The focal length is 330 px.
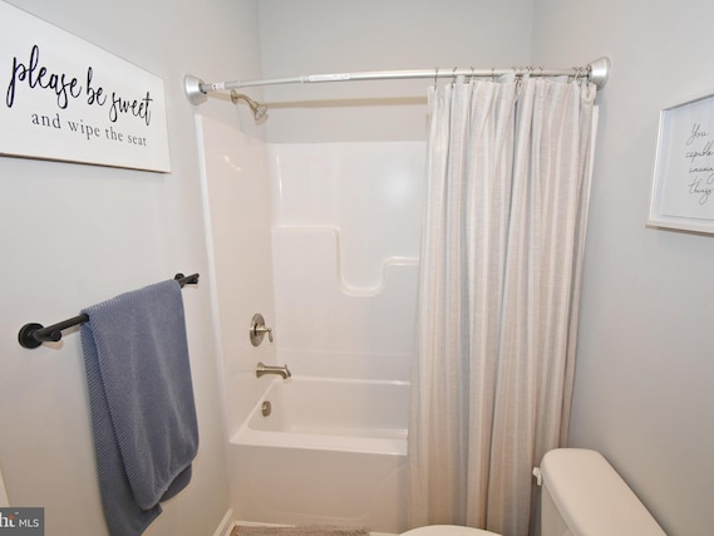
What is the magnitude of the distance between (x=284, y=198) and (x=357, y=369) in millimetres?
1195

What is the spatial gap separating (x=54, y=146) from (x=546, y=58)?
6.44 feet

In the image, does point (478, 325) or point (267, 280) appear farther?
point (267, 280)

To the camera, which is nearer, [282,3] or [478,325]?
[478,325]

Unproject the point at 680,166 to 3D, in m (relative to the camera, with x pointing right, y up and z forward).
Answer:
(0.79, 0.25, 0.80)

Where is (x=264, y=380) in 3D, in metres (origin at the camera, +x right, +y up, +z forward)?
(-0.55, -0.66, 1.95)

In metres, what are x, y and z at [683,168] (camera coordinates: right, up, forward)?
(0.79, 0.24, 0.79)

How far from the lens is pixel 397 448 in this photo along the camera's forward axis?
1.45 metres

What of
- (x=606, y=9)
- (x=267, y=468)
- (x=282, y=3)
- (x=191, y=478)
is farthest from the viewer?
(x=282, y=3)

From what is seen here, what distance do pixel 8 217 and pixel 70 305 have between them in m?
0.24

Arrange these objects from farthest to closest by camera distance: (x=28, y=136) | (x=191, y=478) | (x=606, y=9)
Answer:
(x=191, y=478) > (x=606, y=9) > (x=28, y=136)

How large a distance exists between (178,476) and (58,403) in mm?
586

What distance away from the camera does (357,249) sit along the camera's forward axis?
82.7 inches

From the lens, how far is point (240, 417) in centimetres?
164

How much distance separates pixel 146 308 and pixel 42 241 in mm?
303

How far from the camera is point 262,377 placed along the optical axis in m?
1.92

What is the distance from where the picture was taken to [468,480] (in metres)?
1.31

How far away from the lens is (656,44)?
887 mm

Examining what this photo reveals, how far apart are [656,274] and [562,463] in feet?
2.06

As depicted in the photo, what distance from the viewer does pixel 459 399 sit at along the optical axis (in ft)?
4.45

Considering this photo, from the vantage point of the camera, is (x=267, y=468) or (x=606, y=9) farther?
(x=267, y=468)

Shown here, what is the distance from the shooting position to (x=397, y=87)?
1.94 metres

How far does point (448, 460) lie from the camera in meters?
1.38
